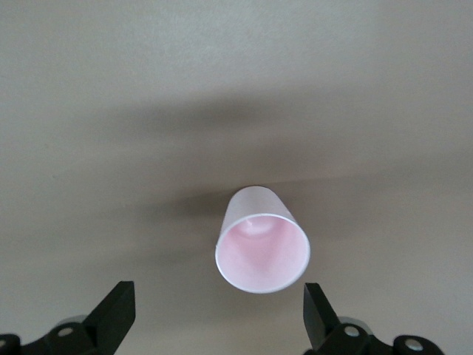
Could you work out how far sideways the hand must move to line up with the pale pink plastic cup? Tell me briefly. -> From here, 1.4 inches right.
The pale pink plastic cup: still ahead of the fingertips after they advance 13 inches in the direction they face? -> No
